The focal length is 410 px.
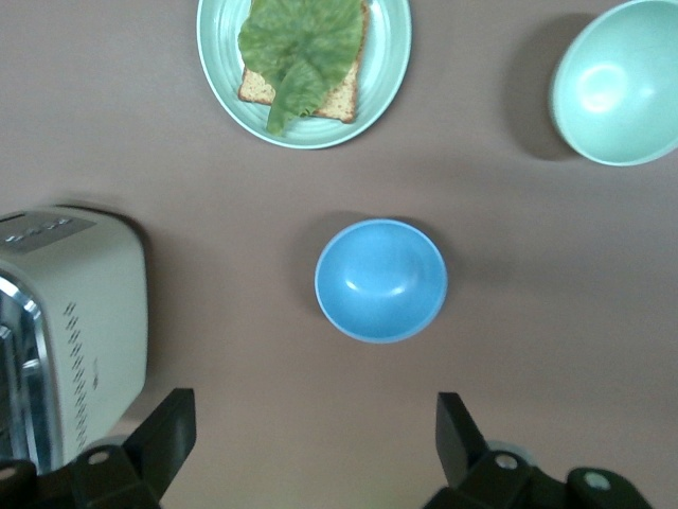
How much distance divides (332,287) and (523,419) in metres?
0.311

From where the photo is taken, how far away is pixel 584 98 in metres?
0.395

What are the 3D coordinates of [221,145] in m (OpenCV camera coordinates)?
(-0.129, -0.121, 0.439)

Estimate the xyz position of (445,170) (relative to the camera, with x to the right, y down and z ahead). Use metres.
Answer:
(0.110, -0.095, 0.438)

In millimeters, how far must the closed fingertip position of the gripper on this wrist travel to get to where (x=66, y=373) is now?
294

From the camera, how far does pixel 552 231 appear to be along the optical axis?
1.482 ft

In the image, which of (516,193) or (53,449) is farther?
(516,193)

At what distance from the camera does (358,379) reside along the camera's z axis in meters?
0.523

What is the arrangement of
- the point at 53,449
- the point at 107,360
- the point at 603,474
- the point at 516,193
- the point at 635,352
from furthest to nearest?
the point at 635,352
the point at 516,193
the point at 107,360
the point at 53,449
the point at 603,474

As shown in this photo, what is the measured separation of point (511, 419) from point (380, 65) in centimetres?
45.5

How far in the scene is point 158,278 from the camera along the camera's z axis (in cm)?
49.1

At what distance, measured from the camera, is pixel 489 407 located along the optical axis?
0.525 meters

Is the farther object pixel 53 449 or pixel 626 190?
pixel 626 190

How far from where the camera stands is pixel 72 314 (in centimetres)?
34.9

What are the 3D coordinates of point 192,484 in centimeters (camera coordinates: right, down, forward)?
(-21.8, 32.7, 59.2)

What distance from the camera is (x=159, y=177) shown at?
1.486 ft

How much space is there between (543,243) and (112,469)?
0.459m

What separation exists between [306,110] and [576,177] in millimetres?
291

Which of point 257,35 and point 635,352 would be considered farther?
point 635,352

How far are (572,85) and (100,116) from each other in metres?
0.480

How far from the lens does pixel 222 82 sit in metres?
0.404

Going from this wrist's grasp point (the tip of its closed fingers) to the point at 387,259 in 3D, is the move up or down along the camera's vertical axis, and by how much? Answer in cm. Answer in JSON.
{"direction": "up", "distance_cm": 6.2}

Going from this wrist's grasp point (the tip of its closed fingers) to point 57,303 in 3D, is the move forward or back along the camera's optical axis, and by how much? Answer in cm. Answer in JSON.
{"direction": "forward", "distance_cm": 16.7}

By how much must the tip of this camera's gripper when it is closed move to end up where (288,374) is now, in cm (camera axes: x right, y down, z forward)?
(-5.8, 8.6, 36.2)

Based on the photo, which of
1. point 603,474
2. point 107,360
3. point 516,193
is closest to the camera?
point 603,474

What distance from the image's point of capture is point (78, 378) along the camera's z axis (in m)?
0.368

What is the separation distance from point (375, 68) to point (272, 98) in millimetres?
105
